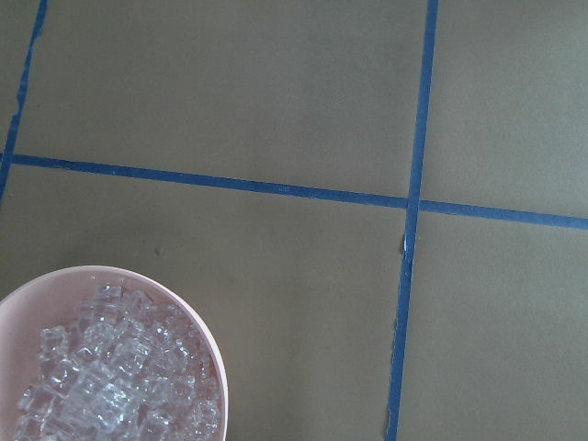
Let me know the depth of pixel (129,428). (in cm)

34.2cm

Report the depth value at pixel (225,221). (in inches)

16.0in

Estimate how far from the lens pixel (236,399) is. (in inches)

15.1in

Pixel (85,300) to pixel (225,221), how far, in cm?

13.7cm

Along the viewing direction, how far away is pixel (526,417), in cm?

36.9cm

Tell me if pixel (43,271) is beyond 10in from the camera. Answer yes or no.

yes

